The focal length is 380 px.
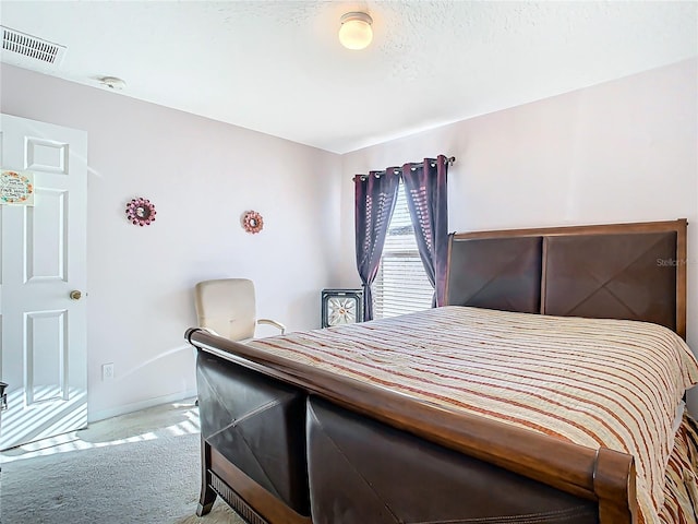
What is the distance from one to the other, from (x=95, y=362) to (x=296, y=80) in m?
2.56

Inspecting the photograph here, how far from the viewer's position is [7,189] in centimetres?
235

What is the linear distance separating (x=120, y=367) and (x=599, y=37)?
3926 mm

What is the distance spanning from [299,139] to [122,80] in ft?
5.63

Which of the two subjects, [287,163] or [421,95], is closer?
[421,95]

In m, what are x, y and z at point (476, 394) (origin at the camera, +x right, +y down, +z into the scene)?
(0.36, 0.37, 1.06)

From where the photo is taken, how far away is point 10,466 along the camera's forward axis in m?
2.20

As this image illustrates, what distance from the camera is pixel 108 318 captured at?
2896 mm

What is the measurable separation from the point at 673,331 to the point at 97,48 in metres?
3.91

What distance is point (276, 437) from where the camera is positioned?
1.33 meters

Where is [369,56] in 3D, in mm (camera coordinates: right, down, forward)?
(126, -1284, 2350)

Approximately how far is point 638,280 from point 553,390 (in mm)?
1878

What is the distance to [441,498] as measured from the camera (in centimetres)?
85

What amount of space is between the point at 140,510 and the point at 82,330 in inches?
55.6

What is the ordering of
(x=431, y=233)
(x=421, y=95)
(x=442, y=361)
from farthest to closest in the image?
(x=431, y=233) → (x=421, y=95) → (x=442, y=361)

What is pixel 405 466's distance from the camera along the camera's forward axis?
0.92 metres

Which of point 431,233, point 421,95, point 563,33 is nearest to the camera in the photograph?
point 563,33

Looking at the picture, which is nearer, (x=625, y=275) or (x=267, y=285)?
(x=625, y=275)

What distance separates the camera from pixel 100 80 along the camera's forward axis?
2684 millimetres

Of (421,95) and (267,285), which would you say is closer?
(421,95)

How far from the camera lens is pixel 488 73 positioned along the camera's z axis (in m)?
2.56

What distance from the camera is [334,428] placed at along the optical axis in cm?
111

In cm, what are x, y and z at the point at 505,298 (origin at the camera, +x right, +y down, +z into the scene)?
(125, 29, 301)
